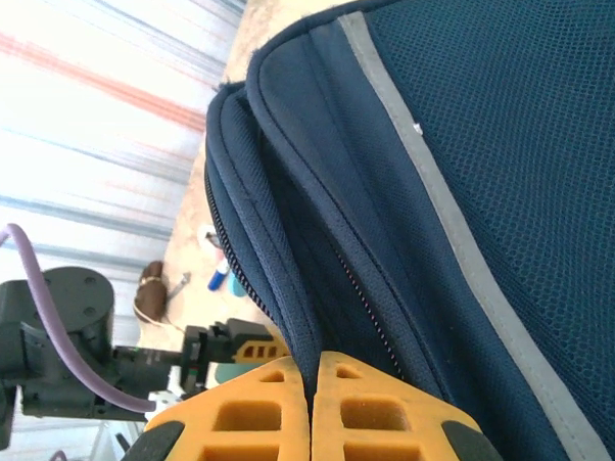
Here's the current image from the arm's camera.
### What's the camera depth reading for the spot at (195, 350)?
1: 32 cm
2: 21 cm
1: 32 cm

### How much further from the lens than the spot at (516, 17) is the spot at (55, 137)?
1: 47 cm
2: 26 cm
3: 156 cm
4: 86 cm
1: 47 cm

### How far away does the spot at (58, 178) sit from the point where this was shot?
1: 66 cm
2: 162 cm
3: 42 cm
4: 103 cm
1: 66 cm

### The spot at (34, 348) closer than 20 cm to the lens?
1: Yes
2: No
2: No

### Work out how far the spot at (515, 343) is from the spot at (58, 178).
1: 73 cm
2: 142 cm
1: 73 cm

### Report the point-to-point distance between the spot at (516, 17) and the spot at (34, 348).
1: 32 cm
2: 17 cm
1: 32 cm

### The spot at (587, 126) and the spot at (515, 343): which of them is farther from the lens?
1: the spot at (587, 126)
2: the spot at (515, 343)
1: the spot at (587, 126)

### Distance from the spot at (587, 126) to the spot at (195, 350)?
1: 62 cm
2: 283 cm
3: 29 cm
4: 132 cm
3: 29 cm

